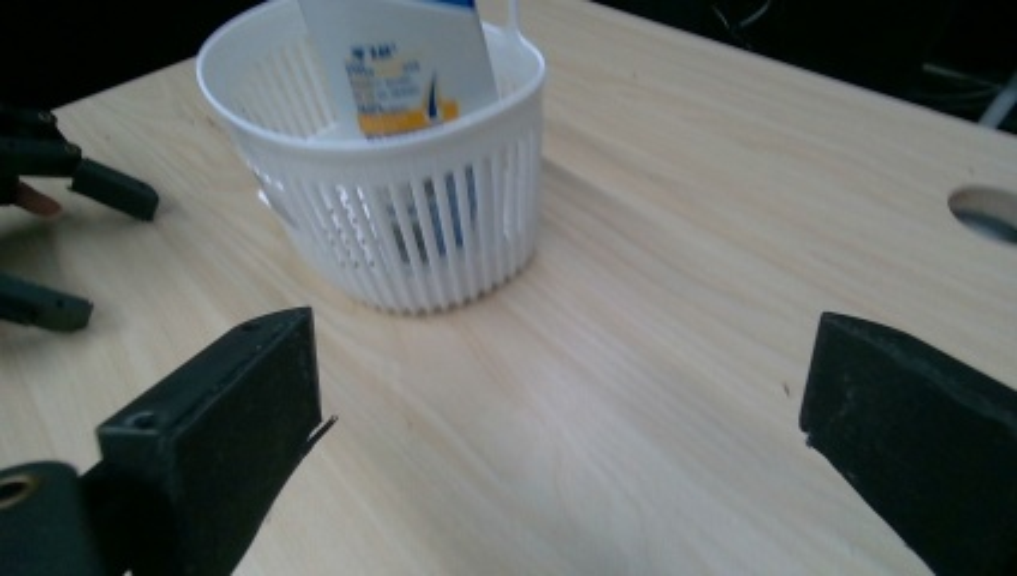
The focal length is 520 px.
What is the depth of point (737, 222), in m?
0.29
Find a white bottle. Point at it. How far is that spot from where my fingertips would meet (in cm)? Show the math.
Where the fingertips would meet: at (548, 318), depth ≈ 11.2 cm
White bottle: at (401, 49), depth ≈ 16.6 cm
Ahead = object depth - fingertip depth = 16.6 - 11.2 = 5.4 cm
Right of the fingertips ≈ -4.3 cm
Down from the fingertips ≈ -8.3 cm
Distance = √(ahead² + right² + down²) = √(5.4² + (-4.3)² + (-8.3)²) = 10.8 cm
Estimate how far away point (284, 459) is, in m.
0.08
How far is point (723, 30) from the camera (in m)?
1.35
